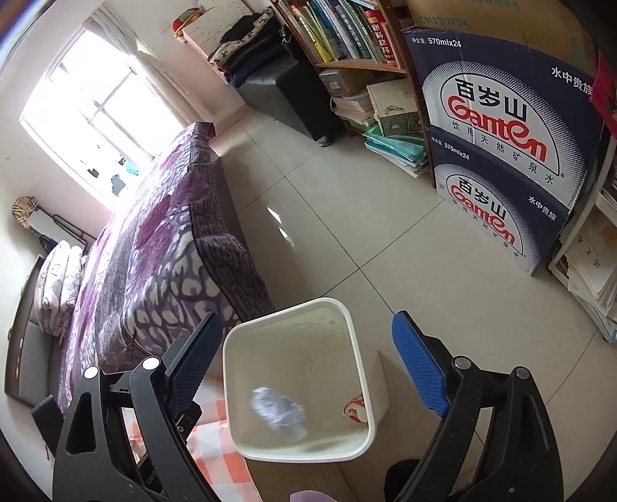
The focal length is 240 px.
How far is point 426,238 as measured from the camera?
56.5cm

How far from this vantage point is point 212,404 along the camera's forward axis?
337 mm

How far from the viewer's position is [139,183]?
3.995 ft

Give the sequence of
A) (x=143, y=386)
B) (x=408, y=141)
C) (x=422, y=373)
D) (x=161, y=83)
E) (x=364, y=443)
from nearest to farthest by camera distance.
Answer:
1. (x=143, y=386)
2. (x=422, y=373)
3. (x=364, y=443)
4. (x=408, y=141)
5. (x=161, y=83)

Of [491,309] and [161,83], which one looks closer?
[491,309]

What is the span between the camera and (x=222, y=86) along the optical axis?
5.488ft

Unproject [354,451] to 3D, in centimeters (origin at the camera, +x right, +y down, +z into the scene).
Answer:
(5.3, 22.8, 19.8)

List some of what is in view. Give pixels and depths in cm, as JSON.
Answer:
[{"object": "red snack wrapper", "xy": [355, 409], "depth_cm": 36.7}]

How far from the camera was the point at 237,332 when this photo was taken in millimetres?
365

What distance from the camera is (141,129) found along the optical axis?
5.393 ft

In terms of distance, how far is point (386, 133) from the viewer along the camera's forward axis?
55.8 centimetres

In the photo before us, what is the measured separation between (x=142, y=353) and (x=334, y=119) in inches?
40.59

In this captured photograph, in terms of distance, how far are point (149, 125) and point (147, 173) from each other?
1034 mm

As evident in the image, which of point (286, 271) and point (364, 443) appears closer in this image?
point (364, 443)

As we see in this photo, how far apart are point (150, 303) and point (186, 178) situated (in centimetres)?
40.0

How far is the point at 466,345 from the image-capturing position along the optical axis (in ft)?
1.306

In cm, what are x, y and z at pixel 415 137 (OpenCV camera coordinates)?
(28.8, -30.8, 53.9)

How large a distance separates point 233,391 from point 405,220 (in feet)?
1.915
